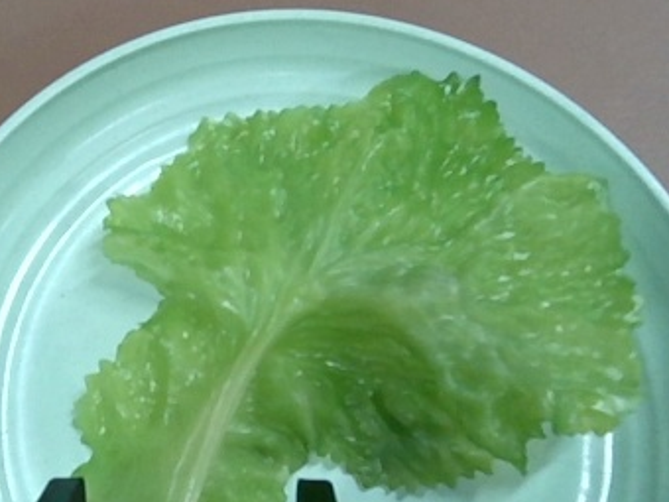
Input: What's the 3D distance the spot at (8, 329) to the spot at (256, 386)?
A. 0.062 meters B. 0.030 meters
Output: A.
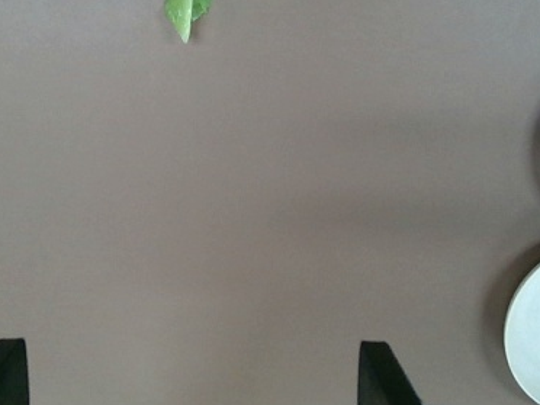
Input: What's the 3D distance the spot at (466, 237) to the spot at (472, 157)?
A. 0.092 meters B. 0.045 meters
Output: A.
